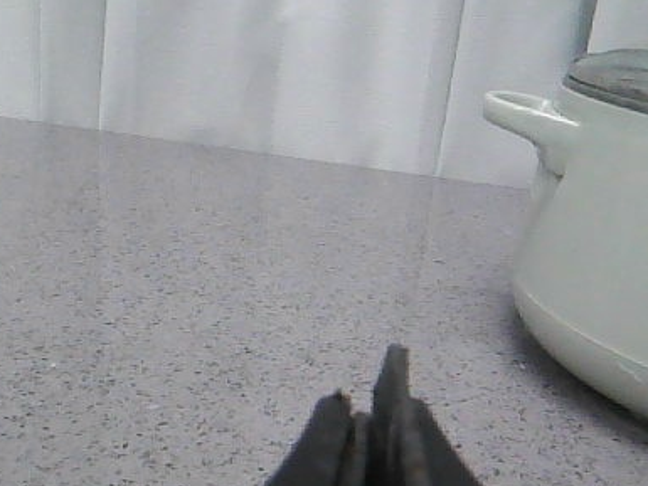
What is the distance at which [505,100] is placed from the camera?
405mm

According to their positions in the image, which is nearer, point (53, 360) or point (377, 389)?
point (377, 389)

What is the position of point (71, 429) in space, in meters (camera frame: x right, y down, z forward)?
(-0.089, 0.066, 0.299)

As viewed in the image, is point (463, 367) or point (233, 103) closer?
point (463, 367)

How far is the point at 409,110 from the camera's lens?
2.494 feet

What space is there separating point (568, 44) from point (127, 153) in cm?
39.7

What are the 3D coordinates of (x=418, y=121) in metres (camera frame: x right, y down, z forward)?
(0.087, -0.112, 0.763)

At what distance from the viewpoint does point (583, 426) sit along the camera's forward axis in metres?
0.34

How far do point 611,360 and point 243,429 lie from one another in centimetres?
14.9

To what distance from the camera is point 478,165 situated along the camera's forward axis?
0.77 m

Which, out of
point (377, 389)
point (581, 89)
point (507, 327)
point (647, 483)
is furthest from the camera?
point (507, 327)

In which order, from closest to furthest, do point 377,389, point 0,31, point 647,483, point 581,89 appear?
point 377,389
point 647,483
point 581,89
point 0,31

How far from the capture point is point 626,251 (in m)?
0.32

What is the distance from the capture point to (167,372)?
347 mm

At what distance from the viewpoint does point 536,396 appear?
0.36m

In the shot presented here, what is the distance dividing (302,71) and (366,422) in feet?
2.16

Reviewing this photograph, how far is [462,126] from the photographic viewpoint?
0.76 m

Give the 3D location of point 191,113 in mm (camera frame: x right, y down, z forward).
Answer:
(-122, -119, 775)

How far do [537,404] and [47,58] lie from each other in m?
0.58

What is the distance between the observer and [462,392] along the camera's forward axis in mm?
357

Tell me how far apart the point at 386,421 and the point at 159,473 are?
0.597ft

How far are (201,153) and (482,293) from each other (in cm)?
35.3

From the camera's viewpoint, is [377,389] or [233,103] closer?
[377,389]
